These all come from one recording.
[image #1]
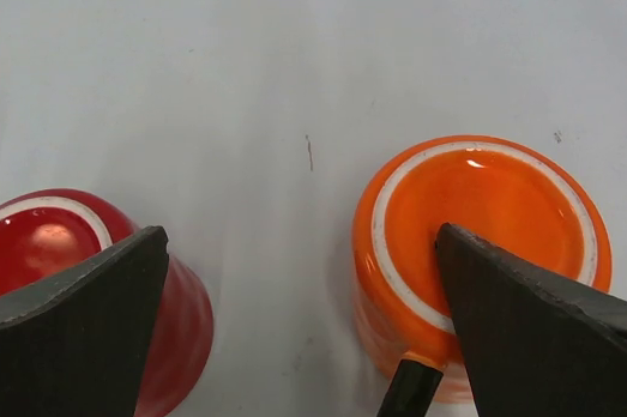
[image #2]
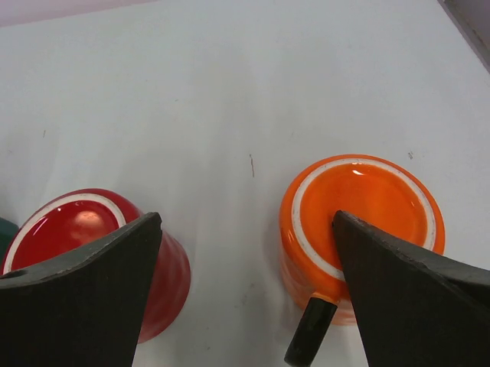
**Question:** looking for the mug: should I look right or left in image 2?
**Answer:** left

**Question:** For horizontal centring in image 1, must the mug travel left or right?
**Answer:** right

